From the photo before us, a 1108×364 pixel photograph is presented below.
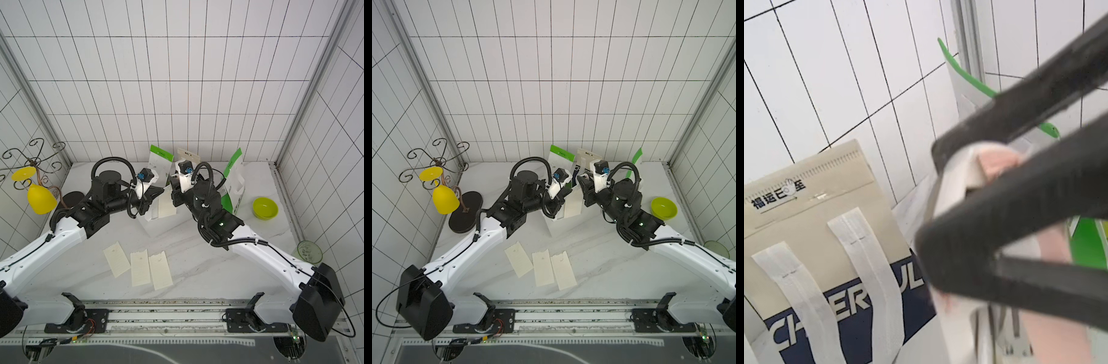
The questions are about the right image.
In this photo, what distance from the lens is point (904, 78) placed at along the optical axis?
0.710 metres

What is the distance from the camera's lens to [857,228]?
0.314m

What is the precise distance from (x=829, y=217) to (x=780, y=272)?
5.4 cm

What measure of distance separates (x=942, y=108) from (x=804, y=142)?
0.986ft

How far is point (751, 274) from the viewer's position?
1.019ft

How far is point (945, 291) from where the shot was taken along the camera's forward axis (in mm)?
99

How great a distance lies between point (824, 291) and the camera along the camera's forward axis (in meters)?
0.324

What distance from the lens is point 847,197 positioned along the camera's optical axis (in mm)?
305

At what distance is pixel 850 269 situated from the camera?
1.058 ft

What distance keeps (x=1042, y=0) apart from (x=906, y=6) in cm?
20.8

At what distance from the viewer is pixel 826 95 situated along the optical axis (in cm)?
59.6

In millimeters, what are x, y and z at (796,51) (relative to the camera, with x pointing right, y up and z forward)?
(-148, 139, 553)

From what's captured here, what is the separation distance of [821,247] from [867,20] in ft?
1.324

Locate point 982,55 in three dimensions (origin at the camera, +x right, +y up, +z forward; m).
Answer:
(0.109, 0.206, 0.788)

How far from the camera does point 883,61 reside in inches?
26.29

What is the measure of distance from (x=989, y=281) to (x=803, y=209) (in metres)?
0.232

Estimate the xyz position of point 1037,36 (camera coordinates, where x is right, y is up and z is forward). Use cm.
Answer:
(18.7, 21.6, 70.5)
